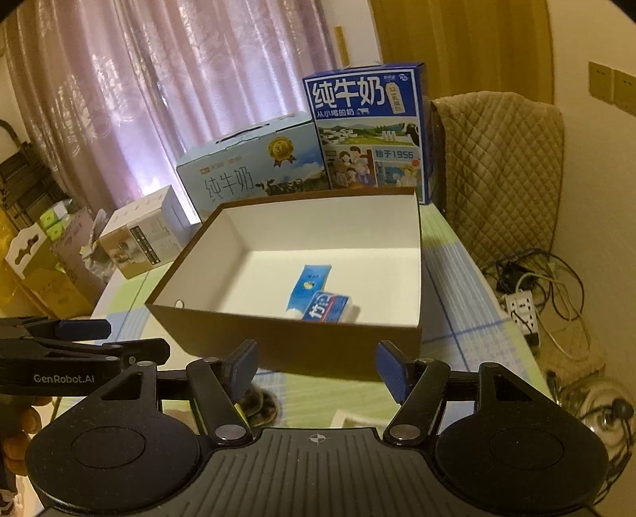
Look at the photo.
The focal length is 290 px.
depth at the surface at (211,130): 1.300m
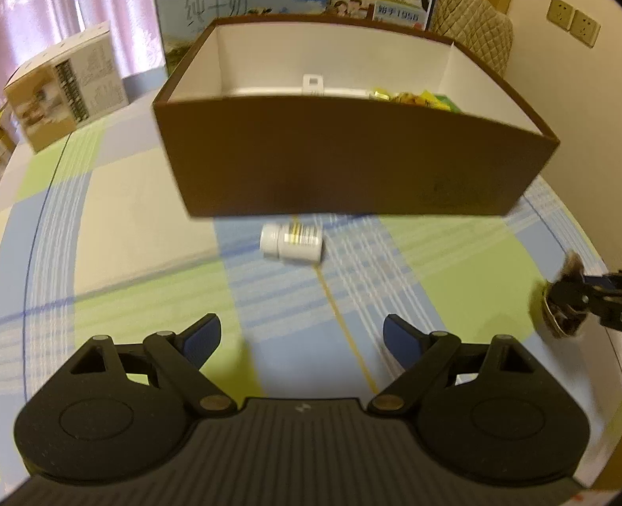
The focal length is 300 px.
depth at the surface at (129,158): 0.288m
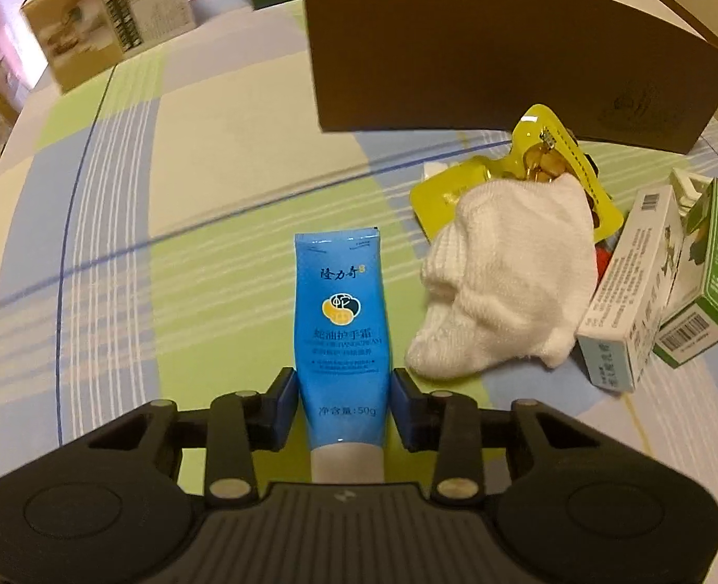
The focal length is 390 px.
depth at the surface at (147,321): 0.188m
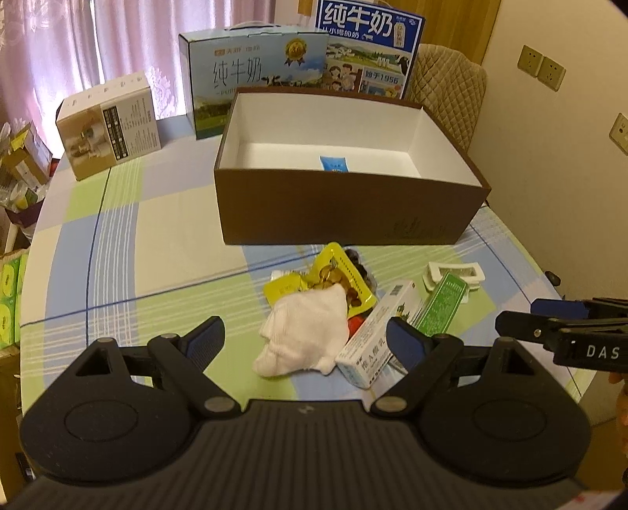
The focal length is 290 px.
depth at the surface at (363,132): 0.512m
